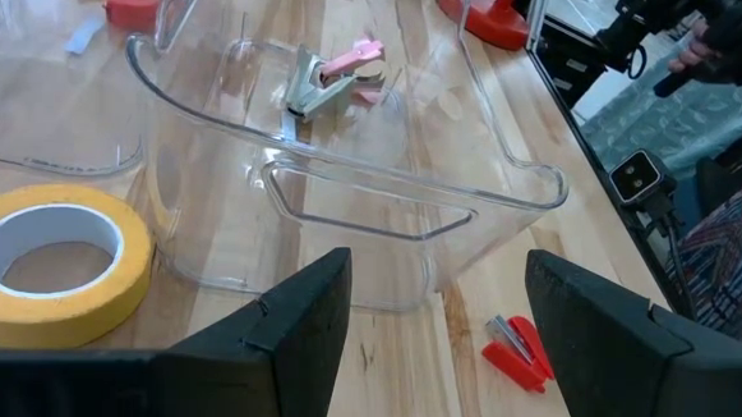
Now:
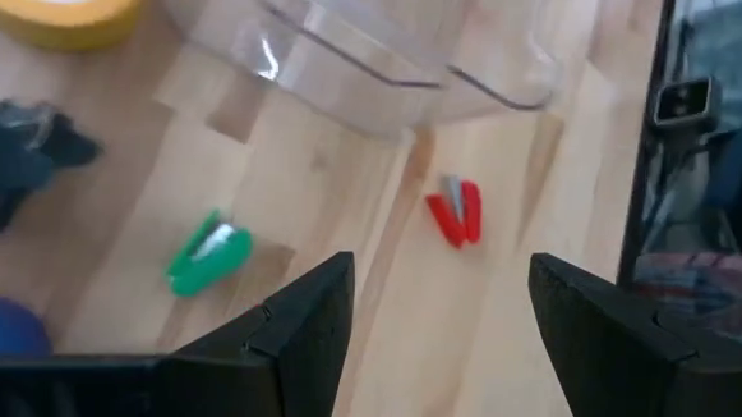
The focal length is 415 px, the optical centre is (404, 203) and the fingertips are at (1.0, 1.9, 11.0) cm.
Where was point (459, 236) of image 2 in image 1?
[536, 377]
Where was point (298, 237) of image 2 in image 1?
out of view
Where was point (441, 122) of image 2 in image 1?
[459, 271]
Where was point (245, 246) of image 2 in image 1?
out of view
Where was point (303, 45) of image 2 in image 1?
[310, 235]
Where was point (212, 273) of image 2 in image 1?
out of view
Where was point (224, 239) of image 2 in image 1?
out of view
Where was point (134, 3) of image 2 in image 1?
[148, 264]
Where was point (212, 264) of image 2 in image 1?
out of view
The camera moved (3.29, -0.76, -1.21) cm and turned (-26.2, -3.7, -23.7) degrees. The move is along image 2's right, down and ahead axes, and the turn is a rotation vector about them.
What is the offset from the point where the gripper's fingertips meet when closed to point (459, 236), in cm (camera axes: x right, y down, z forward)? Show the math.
In image 1: (536, 377)
Lens distortion: small
Without the rotation = (536, 377) rotated by (26.2, 3.7, 23.7) degrees = (513, 224)
Disparity in x = 513 - 459 = 54 px
Pixels from centre = 513 - 404 = 109 px
Depth = (focal length * move right - pixels from centre * move ahead) / disparity = (415 * 3.29 - 109 * (-1.21)) / 54 = (1365.35 - (-131.89)) / 54 = 1497.24 / 54 = 27.7 cm
Right of the camera = (x - centre x) * depth / focal length = (459 - 404) * 27.7 / 415 = 3.7 cm
Down from the camera = (y - centre y) * depth / focal length = (236 - 203) * 27.7 / 415 = 2.2 cm
Offset = (right, down, depth) - fingertips = (3.7, 2.2, 27.7) - (1.0, 1.9, 11.0) = (2.7, 0.3, 16.7) cm
Would the fingertips close on that exact spot? no
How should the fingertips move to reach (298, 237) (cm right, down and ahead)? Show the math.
In image 1: out of view, so can't triangulate
Estimated depth ~ 22.7 cm
Right of the camera = (x - centre x) * depth / focal length = (298 - 404) * 22.7 / 415 = -5.8 cm
Down from the camera = (y - centre y) * depth / focal length = (237 - 203) * 22.7 / 415 = 1.9 cm
Offset = (right, down, depth) - fingertips = (-5.8, 1.9, 22.7) - (1.0, 1.9, 11.0) = (-6.8, 0.0, 11.7) cm
Would the fingertips close on that exact spot? no
